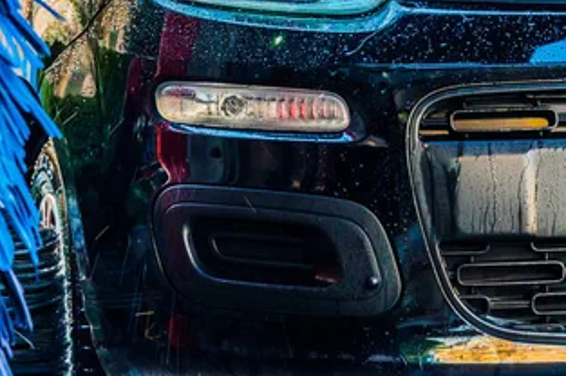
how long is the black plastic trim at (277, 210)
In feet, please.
1.2
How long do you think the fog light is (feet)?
0.9
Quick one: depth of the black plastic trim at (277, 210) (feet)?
12.9
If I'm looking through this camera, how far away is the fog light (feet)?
13.0
